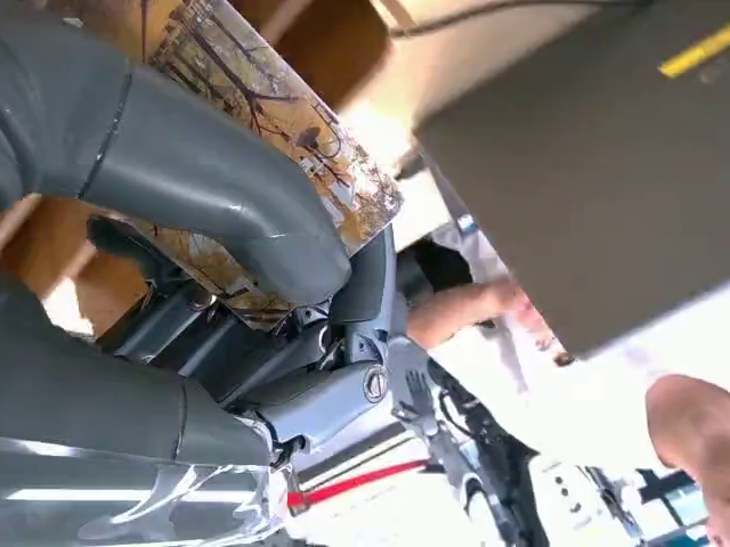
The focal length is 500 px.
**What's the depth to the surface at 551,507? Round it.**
Roughly 177 cm from the viewpoint.

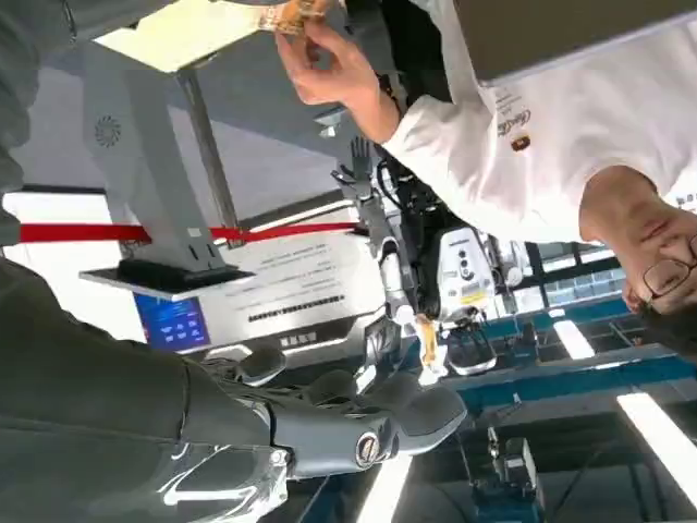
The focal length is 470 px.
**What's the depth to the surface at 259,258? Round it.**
Roughly 772 cm from the viewpoint.

